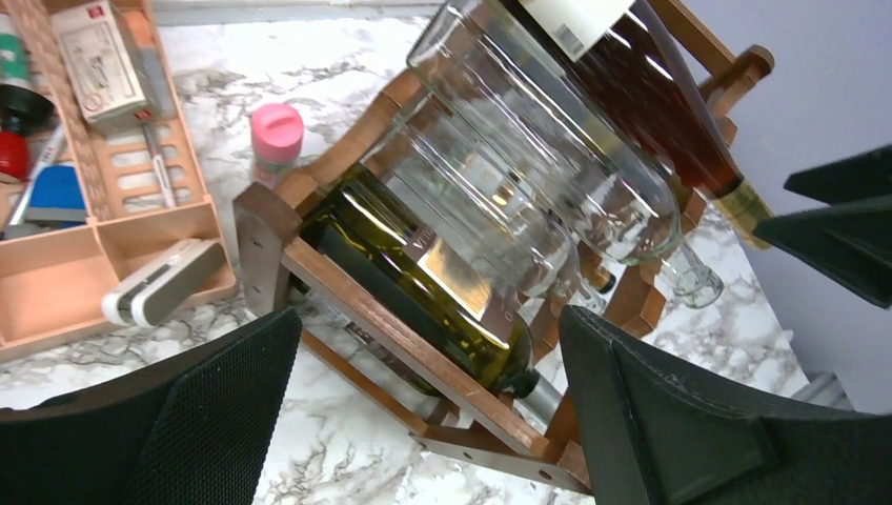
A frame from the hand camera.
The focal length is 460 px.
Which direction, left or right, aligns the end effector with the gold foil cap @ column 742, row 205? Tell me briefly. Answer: Easy: right.
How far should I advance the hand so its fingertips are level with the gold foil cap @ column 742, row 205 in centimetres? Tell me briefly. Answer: 17.3 cm more.
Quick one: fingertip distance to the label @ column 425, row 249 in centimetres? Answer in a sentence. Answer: I estimate 16.6 cm.
